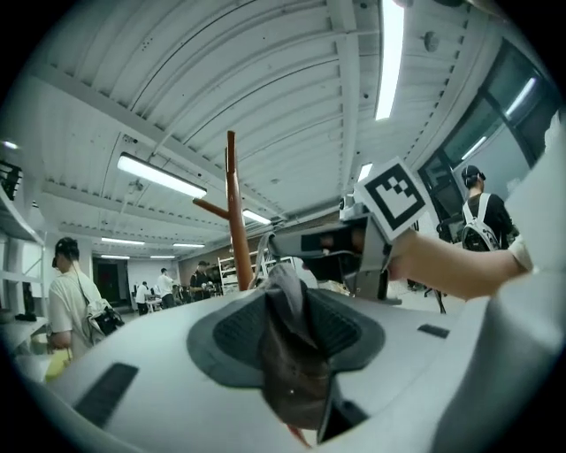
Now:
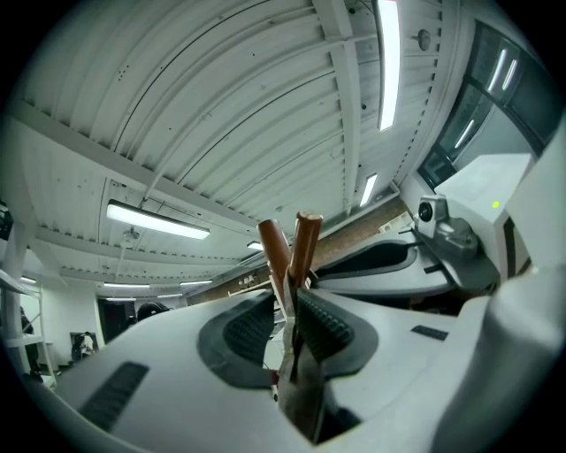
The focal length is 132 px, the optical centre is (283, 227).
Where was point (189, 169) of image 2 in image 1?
[195, 132]
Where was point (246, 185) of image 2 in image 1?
[245, 153]
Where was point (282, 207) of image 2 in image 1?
[278, 180]
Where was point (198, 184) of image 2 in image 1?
[201, 146]
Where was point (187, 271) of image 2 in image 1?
[181, 233]
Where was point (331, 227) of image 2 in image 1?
[324, 209]
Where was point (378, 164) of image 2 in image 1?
[376, 154]
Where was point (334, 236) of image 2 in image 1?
[326, 219]
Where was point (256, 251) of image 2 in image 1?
[249, 221]
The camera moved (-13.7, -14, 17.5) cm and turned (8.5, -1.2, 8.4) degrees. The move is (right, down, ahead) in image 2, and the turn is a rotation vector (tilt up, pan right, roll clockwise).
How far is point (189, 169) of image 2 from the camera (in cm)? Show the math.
Match in image 1: (195, 132)
Lens distortion: too large to triangulate
Estimated depth ≈ 106.0 cm
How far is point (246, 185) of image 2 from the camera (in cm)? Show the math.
Match in image 1: (245, 153)
Lens distortion: too large to triangulate
Estimated depth ≈ 157.6 cm
